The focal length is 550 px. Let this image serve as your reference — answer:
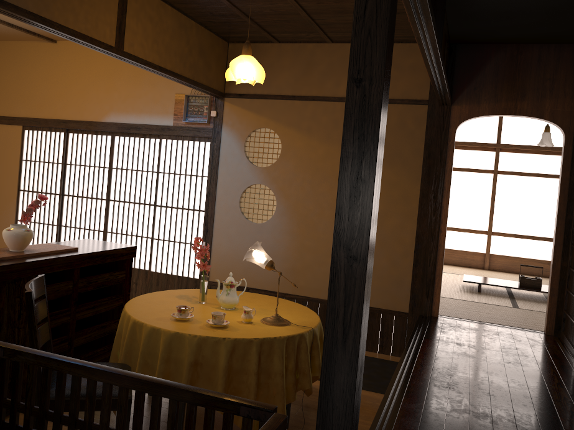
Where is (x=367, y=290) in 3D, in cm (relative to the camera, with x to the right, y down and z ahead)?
(23, 22, 161)

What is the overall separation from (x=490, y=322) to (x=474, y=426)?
261 cm

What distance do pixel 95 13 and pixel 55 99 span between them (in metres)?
3.17

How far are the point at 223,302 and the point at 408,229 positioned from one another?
7.60ft

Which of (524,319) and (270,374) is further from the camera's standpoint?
(524,319)

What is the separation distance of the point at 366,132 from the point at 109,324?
3.33m

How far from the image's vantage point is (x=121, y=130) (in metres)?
6.33

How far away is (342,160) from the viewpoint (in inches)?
61.8

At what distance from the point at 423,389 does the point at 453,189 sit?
34.5 ft

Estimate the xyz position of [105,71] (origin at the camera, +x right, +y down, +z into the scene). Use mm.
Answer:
(-2139, -1688, 6388)

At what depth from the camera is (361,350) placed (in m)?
1.61

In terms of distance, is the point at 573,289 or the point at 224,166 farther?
the point at 224,166

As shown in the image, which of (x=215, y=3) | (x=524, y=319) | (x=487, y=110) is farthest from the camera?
(x=524, y=319)

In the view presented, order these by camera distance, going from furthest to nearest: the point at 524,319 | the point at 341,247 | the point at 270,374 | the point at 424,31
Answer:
the point at 524,319, the point at 270,374, the point at 424,31, the point at 341,247

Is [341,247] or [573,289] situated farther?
[573,289]

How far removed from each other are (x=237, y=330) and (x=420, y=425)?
1.13 metres

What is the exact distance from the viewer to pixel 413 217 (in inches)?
210

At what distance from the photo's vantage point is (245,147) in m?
5.89

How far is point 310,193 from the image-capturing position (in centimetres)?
565

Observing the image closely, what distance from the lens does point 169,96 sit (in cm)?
613

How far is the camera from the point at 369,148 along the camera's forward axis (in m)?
1.54

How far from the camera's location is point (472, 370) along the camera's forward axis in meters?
3.80

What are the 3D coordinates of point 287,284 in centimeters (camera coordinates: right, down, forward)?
(1, 72, 576)
